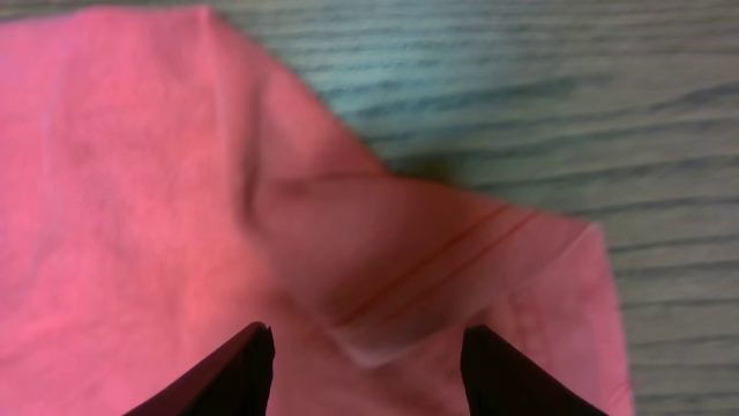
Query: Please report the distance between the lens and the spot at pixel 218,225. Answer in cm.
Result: 11.6
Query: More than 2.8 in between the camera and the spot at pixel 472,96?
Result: yes
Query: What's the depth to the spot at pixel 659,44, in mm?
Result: 103
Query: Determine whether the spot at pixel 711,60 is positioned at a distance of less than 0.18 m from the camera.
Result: yes
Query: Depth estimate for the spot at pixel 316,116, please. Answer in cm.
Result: 11.0
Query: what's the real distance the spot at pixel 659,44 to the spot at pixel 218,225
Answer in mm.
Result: 138
